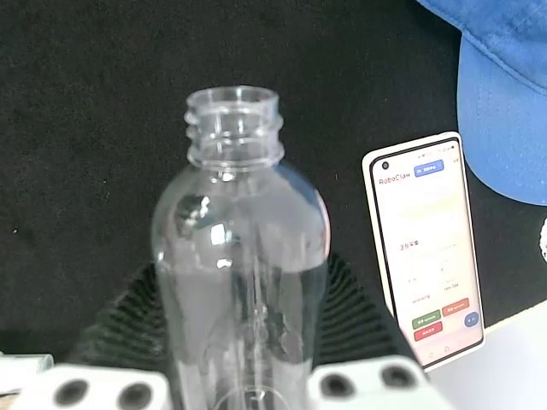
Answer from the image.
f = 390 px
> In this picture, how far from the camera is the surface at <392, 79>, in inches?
Maybe 9.6 in.
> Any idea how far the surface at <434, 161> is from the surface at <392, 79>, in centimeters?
Roughly 6.1 cm.
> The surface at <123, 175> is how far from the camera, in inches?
Estimated at 8.1 in.
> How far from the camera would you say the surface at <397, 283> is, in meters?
It's 0.259 m away.
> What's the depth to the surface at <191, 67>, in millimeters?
It's roughly 211 mm from the lens.
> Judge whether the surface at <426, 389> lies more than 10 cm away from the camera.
no
